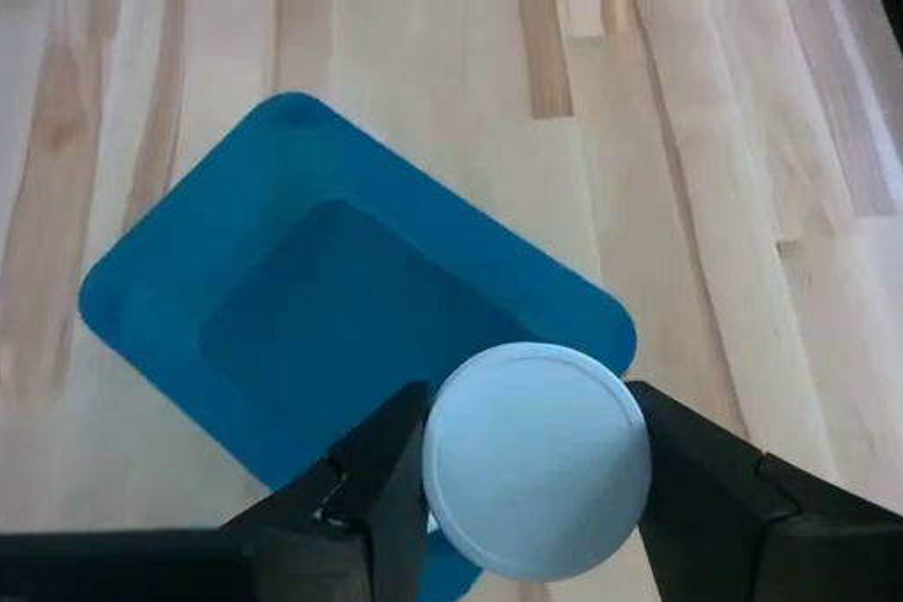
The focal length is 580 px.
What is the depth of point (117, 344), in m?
0.217
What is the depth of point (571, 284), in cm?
21.4
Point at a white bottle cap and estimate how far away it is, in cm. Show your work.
Location: (535, 434)
Opposite edges: (537, 344), (537, 579)
Size in pixels = 579 - 344 = 235 px
True size ≈ 3.5 cm
Distance = focal length · true size / size in pixels = 580 · 3.5 / 235 = 8.6 cm
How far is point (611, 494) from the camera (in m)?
0.085
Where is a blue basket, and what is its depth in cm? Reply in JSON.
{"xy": [312, 280], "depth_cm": 28.7}
